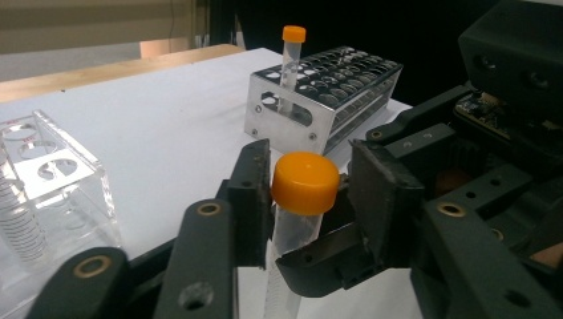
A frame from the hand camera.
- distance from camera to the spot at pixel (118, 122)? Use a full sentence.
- Along the camera's viewing axis, the spot at pixel (118, 122) is 32cm out.
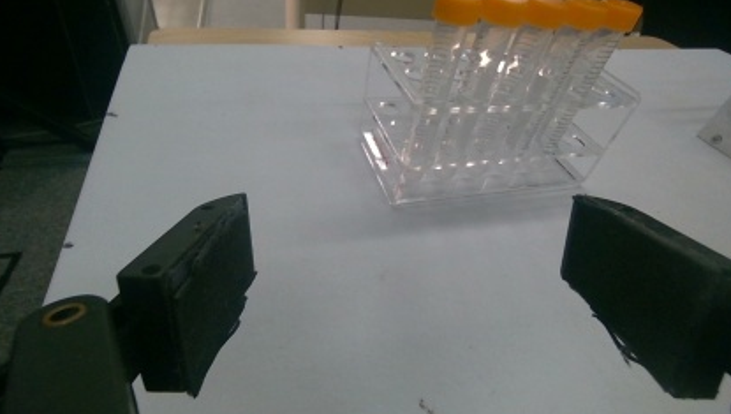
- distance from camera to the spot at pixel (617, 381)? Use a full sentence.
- Along the camera's viewing axis, the spot at pixel (617, 381) is 18cm out.
